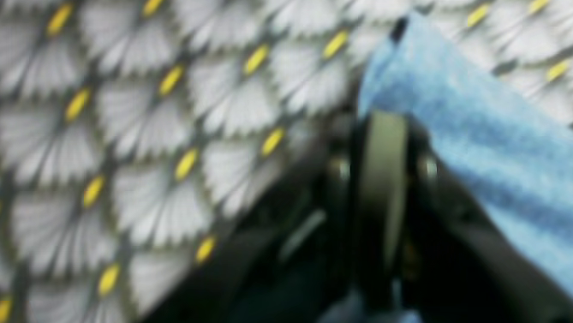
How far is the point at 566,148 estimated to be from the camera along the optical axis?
145mm

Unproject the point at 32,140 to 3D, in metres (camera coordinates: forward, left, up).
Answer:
(0.159, 0.077, 0.006)

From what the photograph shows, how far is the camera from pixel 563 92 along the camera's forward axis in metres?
0.161

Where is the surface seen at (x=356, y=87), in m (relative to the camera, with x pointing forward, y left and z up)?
(0.161, -0.025, 0.026)

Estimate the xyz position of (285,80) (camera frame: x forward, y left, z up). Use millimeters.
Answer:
(162, 0, 28)

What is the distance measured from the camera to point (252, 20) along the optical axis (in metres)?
0.165

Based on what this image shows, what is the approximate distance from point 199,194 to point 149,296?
34 mm

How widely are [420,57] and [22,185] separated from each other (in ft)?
0.427

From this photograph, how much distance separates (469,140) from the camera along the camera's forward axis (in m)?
0.146

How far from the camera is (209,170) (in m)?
0.157

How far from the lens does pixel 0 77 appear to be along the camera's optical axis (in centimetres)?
16.2

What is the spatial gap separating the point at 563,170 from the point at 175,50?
0.445ft

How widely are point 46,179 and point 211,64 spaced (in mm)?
61

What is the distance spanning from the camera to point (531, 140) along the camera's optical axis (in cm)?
14.5

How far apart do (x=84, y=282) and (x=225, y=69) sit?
0.079 m

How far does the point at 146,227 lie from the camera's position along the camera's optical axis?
15.4 centimetres

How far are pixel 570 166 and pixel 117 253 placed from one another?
149mm

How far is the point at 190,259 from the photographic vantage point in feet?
0.498
